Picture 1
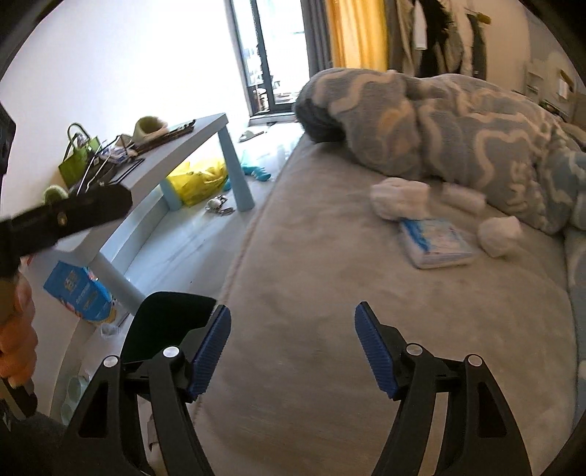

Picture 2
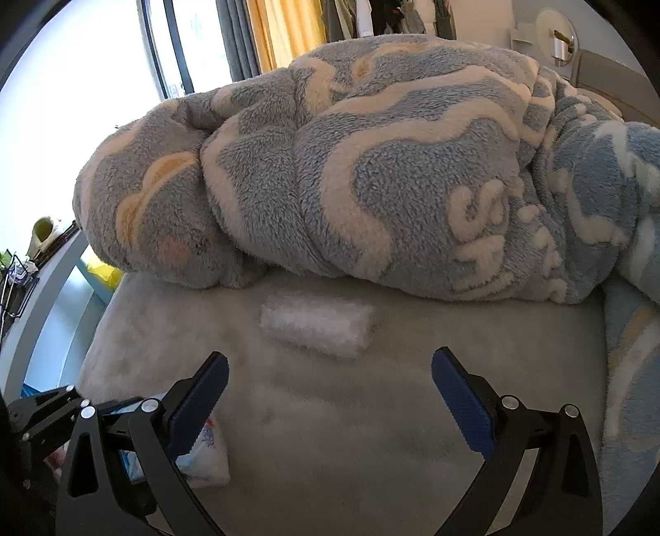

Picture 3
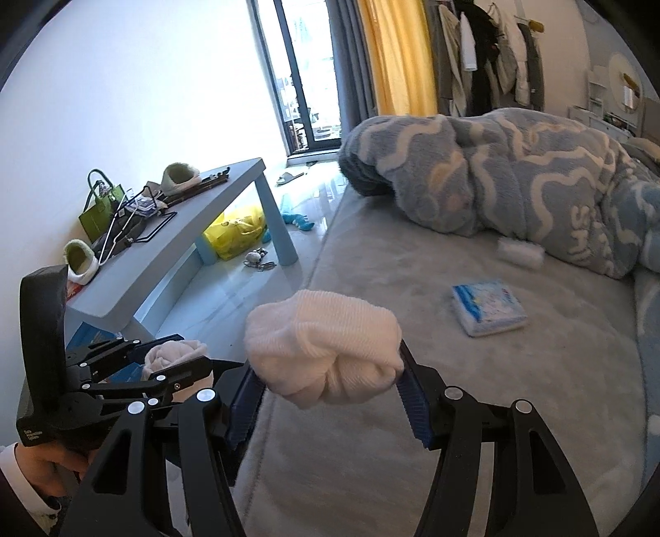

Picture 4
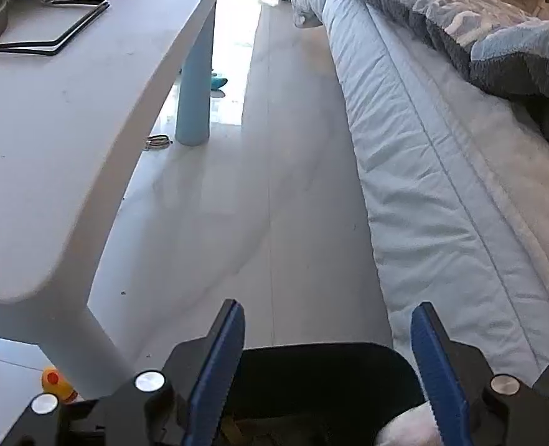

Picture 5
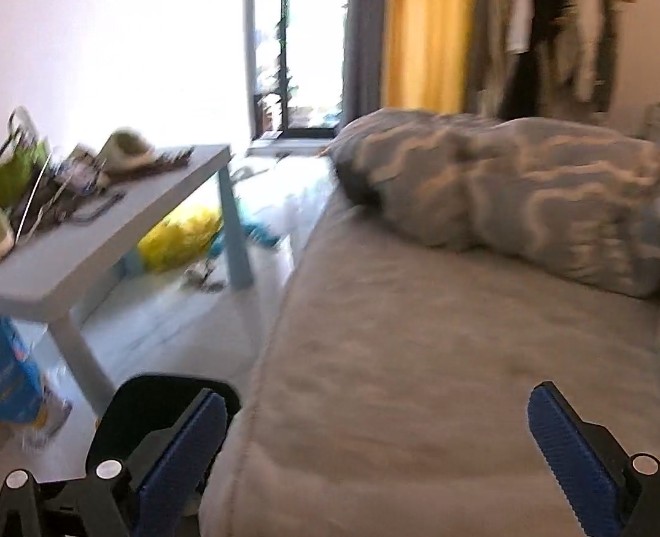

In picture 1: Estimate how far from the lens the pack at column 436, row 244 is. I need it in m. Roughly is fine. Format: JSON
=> {"result_m": 0.18}
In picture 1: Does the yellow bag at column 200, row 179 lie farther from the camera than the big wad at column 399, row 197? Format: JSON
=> {"result": true}
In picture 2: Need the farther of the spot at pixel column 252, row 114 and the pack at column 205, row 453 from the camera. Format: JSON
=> {"result": "spot at pixel column 252, row 114"}
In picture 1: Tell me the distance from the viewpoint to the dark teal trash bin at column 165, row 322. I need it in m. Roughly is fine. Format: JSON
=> {"result_m": 0.40}
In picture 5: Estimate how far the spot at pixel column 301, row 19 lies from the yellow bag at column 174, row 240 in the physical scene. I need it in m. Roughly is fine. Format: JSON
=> {"result_m": 1.72}
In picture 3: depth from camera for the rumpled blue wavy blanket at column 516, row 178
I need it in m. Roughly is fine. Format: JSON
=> {"result_m": 0.24}
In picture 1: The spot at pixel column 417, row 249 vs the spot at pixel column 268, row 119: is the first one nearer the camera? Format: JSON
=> {"result": true}
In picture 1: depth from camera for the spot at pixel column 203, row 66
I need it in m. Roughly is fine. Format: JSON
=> {"result_m": 1.19}
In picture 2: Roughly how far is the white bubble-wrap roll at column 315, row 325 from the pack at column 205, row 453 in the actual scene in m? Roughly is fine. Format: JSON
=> {"result_m": 0.09}
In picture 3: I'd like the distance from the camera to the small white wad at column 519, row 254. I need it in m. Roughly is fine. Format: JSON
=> {"result_m": 0.25}
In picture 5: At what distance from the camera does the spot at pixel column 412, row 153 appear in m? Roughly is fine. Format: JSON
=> {"result_m": 0.45}
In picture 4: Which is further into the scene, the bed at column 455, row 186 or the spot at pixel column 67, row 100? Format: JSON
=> {"result": "bed at column 455, row 186"}
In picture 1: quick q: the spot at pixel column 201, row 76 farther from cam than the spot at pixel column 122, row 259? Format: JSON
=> {"result": true}
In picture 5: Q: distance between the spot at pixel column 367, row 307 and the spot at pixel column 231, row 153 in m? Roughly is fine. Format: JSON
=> {"result_m": 0.76}
